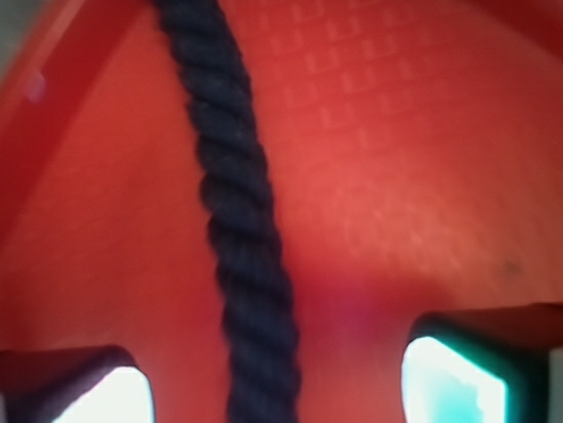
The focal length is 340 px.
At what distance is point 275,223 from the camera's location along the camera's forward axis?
0.105 m

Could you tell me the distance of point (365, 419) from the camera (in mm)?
95

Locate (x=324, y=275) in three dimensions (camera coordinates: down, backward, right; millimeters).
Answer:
(19, -102, 13)

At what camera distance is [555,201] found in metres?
0.099

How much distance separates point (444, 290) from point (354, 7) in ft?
0.310

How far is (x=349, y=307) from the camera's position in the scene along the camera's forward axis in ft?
0.328

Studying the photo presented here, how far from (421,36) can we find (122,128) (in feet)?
0.336

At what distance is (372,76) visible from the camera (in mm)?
109

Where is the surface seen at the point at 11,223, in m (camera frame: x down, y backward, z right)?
(0.004, -0.110, -0.093)

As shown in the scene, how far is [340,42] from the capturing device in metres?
0.111

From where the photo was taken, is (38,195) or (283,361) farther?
(38,195)

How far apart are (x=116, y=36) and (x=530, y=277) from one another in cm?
15.4

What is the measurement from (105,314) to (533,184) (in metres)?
0.141

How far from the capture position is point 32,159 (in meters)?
0.109

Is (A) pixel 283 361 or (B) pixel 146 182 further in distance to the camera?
(B) pixel 146 182

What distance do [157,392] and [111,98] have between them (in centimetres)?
9.8

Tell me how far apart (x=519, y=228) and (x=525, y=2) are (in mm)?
69

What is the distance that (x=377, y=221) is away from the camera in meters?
0.103

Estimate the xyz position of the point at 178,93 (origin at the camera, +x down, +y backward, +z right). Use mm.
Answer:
(-39, -112, -34)

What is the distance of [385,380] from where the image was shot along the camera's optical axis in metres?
0.096
